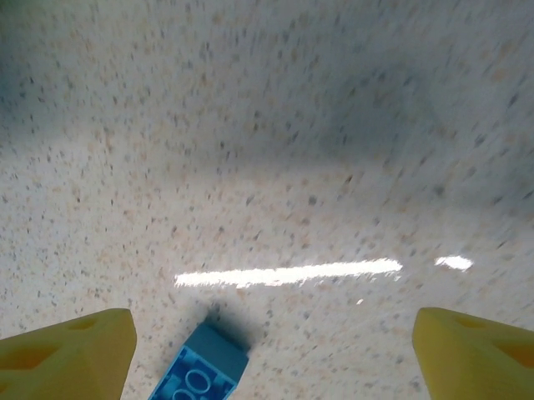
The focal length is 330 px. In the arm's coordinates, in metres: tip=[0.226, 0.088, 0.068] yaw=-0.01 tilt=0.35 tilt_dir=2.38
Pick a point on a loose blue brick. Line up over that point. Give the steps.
Loose blue brick: pixel (200, 367)
Going straight down, the gripper lands at: (306, 250)
Error right in the image ≈ -0.047 m
Error up in the image ≈ -0.057 m
Image right, in the arm's axes = (cos(yaw), sin(yaw)) = (cos(-0.01), sin(-0.01)) = (1.000, -0.010)
Image up, in the arm's axes = (-sin(yaw), cos(yaw)) = (0.010, 1.000)
Move = error right × image right + error up × image up = -0.047 × (1.000, -0.010) + (-0.057) × (0.010, 1.000) = (-0.048, -0.057) m
Goal = tip + move = (0.226, 0.088) + (-0.048, -0.057) = (0.178, 0.031) m
Distance to move = √((-0.048)² + (-0.057)²) = 0.075 m
Lined up before moving (within 0.02 m)? 0.075 ≥ 0.02, so no
